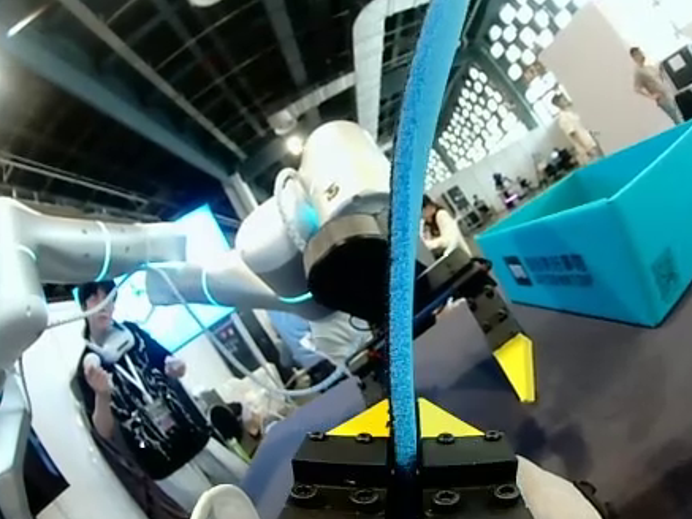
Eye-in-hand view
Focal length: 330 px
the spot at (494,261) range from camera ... 534 mm
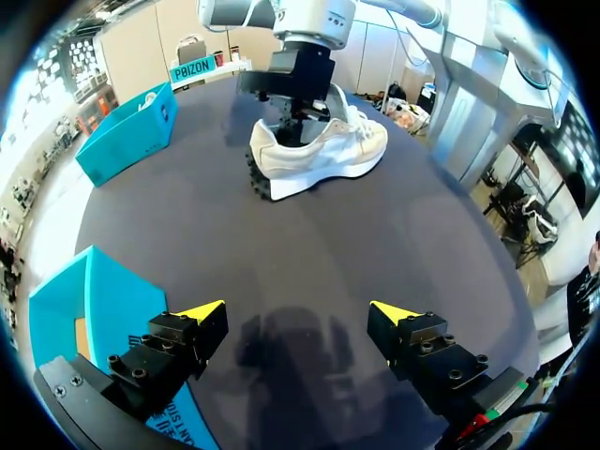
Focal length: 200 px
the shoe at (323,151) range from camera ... 275 mm
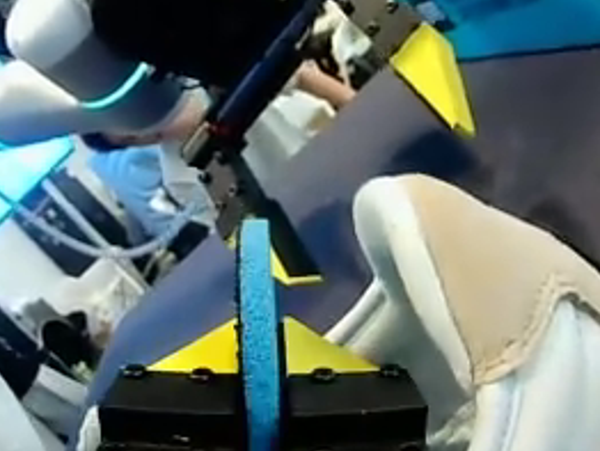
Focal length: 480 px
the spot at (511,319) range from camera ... 77 mm
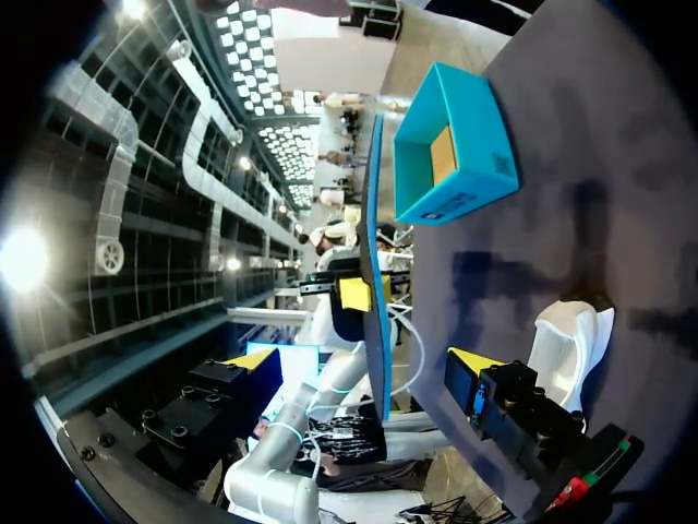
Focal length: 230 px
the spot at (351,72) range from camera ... 3775 mm
